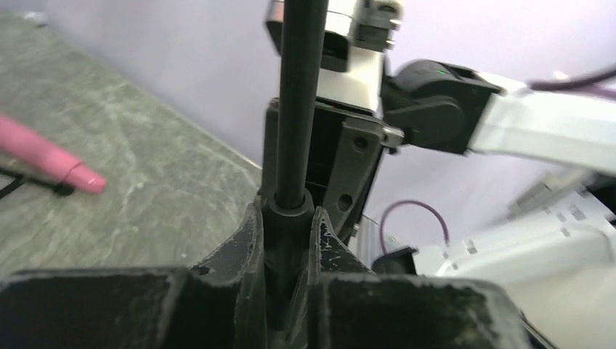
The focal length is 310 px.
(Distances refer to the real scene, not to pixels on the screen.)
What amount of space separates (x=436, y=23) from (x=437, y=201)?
34.6 cm

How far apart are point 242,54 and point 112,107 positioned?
0.781 feet

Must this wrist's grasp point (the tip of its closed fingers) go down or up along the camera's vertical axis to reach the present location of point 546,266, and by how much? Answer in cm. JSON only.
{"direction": "down", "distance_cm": 7.5}

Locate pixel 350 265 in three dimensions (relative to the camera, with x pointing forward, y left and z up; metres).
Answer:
(0.081, -0.011, -0.023)

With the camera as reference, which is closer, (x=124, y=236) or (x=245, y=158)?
(x=124, y=236)

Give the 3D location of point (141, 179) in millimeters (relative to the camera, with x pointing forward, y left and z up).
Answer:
(441, 234, -5)

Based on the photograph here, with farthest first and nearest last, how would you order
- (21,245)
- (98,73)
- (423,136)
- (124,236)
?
(98,73) > (124,236) > (21,245) > (423,136)

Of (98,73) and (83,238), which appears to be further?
(98,73)

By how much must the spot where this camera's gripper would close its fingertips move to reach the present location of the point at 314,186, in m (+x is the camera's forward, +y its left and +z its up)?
(0.038, -0.011, 0.012)

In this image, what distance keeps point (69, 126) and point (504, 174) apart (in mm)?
743

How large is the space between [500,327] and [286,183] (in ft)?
0.272

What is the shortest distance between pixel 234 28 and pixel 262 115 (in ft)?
0.534

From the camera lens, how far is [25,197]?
338 millimetres

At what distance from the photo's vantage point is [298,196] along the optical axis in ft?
0.374

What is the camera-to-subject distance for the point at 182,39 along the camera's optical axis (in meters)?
0.579

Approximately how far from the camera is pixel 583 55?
48.6 cm

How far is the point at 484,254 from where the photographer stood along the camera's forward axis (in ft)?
1.108

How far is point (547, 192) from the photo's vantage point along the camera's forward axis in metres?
0.578

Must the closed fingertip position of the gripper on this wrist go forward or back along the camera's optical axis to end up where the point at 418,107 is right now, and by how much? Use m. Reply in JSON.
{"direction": "forward", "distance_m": 0.078}

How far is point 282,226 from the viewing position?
11.2cm

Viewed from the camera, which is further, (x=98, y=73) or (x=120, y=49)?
(x=120, y=49)

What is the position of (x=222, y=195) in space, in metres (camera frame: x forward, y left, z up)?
(0.509, 0.137, -0.032)

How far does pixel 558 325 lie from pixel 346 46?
1006 millimetres

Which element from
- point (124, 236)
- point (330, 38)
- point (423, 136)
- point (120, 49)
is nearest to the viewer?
point (330, 38)

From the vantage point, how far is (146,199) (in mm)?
423

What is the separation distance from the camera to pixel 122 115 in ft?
1.673

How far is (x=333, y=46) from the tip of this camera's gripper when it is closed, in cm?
8.7
